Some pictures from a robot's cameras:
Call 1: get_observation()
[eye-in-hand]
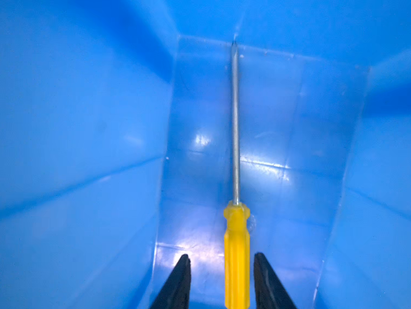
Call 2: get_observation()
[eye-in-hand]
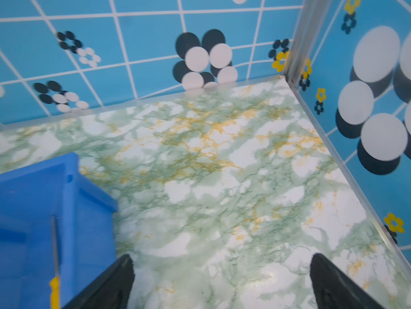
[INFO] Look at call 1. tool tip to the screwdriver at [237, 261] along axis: 1.1 cm
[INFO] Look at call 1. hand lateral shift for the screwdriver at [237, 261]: right by 1.5 cm
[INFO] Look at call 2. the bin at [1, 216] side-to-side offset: left by 28.9 cm
